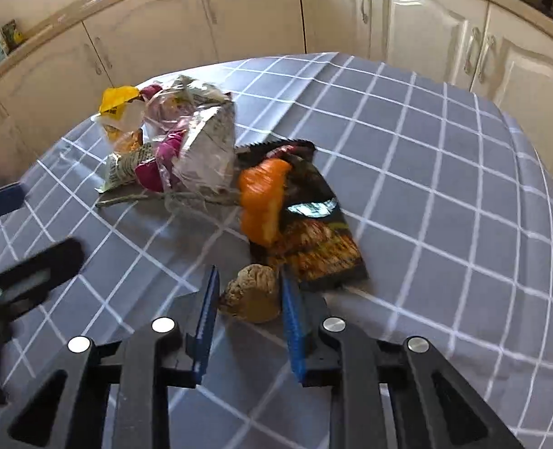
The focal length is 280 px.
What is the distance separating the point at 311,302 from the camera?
97 millimetres

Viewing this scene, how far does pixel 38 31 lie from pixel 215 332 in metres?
1.70

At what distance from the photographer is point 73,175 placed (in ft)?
0.65

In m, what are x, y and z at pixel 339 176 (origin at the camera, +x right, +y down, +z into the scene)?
(0.039, -0.029, 0.166)

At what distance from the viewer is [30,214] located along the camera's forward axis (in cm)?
18.1

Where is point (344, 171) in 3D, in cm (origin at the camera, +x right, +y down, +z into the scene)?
(4.3, -3.2, 16.8)

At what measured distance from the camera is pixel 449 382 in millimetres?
56

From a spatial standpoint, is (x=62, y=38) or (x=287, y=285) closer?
(x=287, y=285)

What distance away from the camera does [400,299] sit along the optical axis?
4.88 inches

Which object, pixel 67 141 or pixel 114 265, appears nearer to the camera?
pixel 114 265

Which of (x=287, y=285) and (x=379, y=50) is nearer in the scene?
(x=287, y=285)

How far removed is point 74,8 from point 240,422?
1698 mm

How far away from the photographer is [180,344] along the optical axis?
7.5cm

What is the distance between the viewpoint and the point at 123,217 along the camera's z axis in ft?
0.55

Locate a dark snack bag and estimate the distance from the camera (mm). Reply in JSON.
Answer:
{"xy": [315, 236], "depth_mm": 135}

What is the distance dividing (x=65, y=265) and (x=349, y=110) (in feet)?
0.68

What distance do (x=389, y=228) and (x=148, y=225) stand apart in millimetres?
142

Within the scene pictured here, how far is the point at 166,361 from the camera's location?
6.7cm
